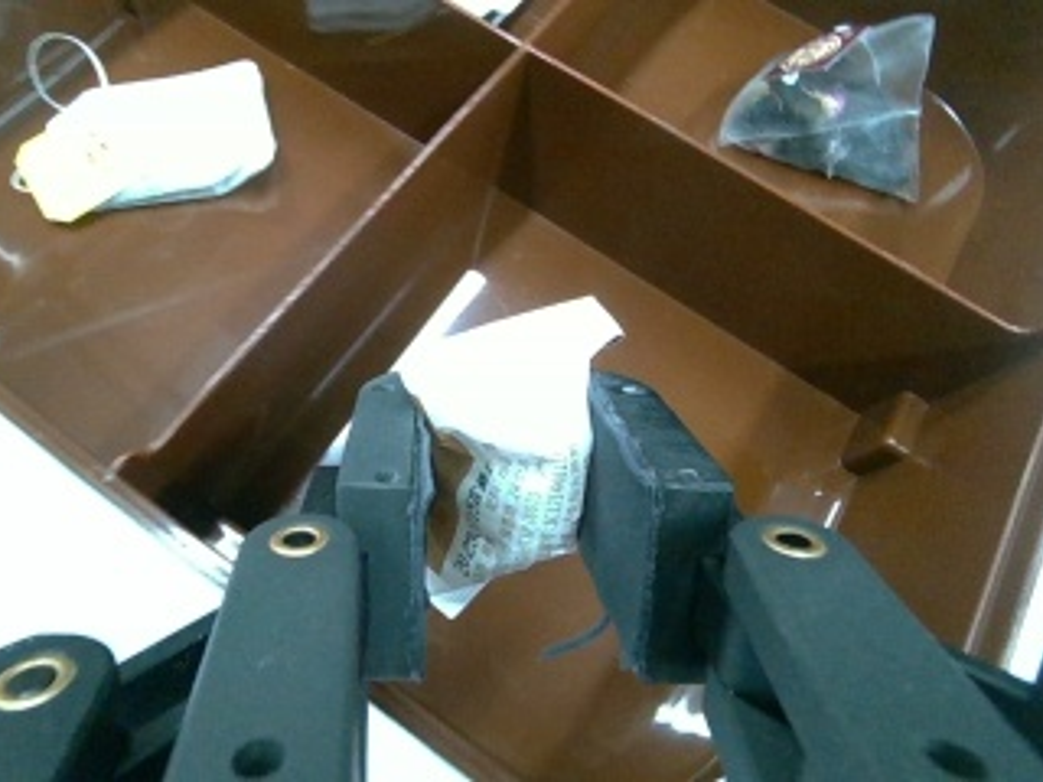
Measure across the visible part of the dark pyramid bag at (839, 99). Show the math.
Actual span ≈ 4.7 cm
Endpoints: (742, 89), (920, 108)
Span in the image = sqrt((920 - 742)^2 + (108 - 89)^2) = 179 px
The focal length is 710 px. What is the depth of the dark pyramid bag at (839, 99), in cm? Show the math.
Depth = focal length * actual span / span in the image = 710 * 4.7 / 179 = 18.6 cm
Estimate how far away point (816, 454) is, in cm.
17.8
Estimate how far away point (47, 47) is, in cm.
19.5
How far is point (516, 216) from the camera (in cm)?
19.6
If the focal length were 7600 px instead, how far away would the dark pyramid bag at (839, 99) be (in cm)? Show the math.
Depth = focal length * actual span / span in the image = 7600 * 4.7 / 179 = 199.6 cm
